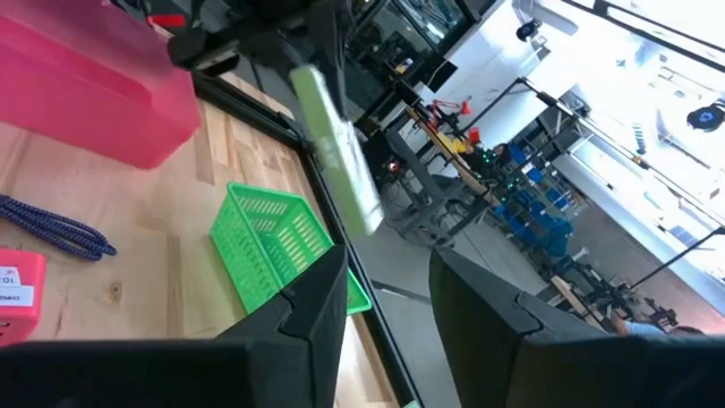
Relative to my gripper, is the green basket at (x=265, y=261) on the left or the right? Left
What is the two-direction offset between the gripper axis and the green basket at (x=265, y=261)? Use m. 0.093 m left, 0.105 m down
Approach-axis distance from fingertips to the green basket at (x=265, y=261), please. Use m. 0.184 m
